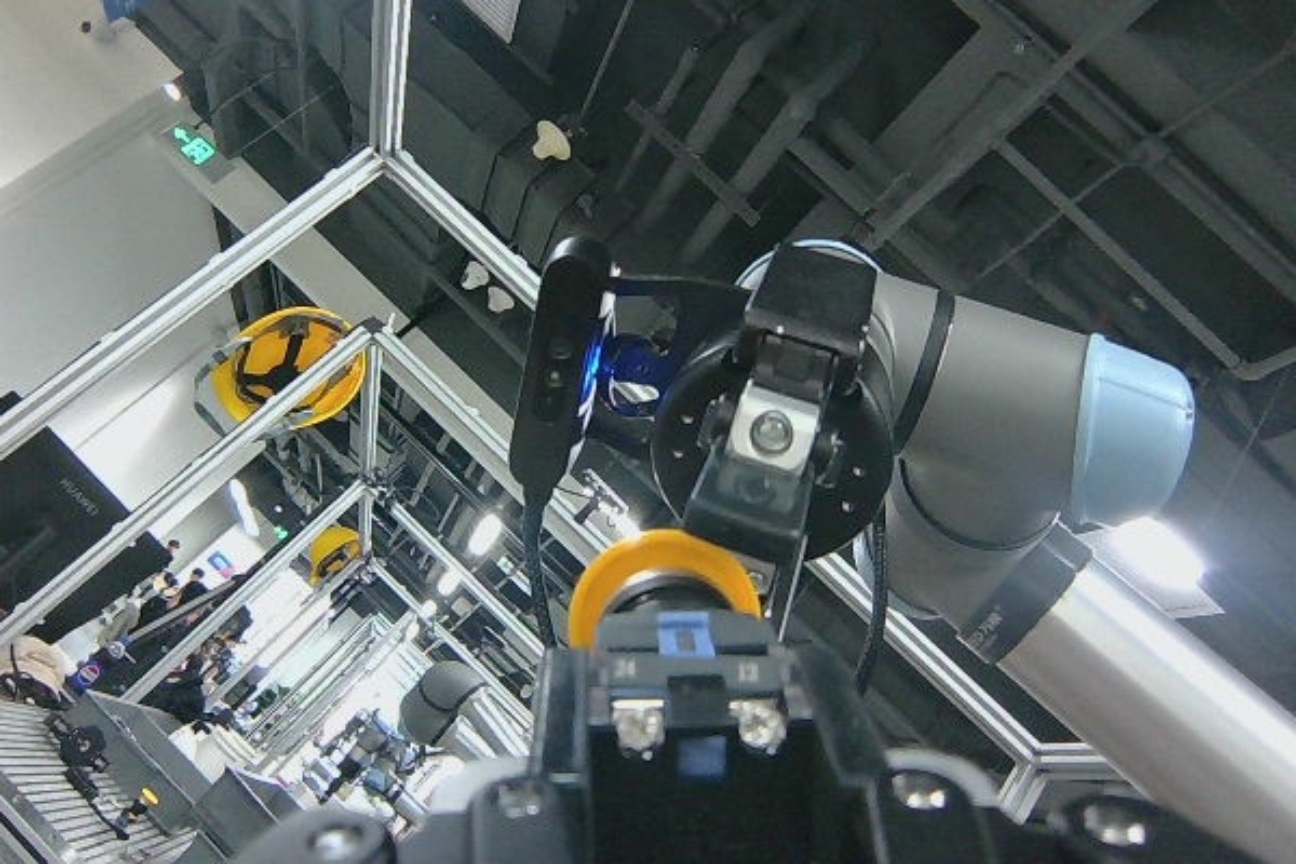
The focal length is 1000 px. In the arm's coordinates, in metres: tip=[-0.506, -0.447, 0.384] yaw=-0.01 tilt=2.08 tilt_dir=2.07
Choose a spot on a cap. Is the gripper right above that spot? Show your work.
Cap: at (666, 584)
Where the gripper would land: (687, 707)
Error right in the image ≈ -0.020 m
Error up in the image ≈ 0.018 m
Image right, in the arm's axes = (cos(yaw), sin(yaw)) = (cos(-0.01), sin(-0.01)) = (1.000, -0.010)
Image up, in the arm's axes = (-sin(yaw), cos(yaw)) = (0.010, 1.000)
Move = error right × image right + error up × image up = -0.020 × (1.000, -0.010) + 0.018 × (0.010, 1.000) = (-0.020, 0.018) m
New position = tip + move = (-0.506, -0.447) + (-0.020, 0.018) = (-0.526, -0.429) m
Length of the move = √((-0.020)² + 0.018²) = 0.027 m
Lined up (within 0.02 m)? 0.027 ≥ 0.02, so no
